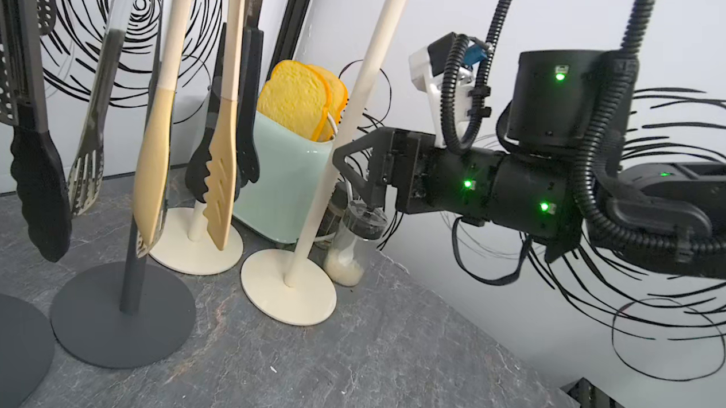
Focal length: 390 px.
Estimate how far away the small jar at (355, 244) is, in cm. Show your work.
Actual span ≈ 6.2 cm
Edge pixels: (335, 235), (374, 252)
Span in the image = √((374 − 335)² + (252 − 235)²) = 43 px
Depth = focal length × actual span ÷ span in the image = 390 × 6.2 ÷ 43 = 56.2 cm
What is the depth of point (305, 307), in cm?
51.6
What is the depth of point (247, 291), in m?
0.500
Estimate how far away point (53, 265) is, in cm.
43.0
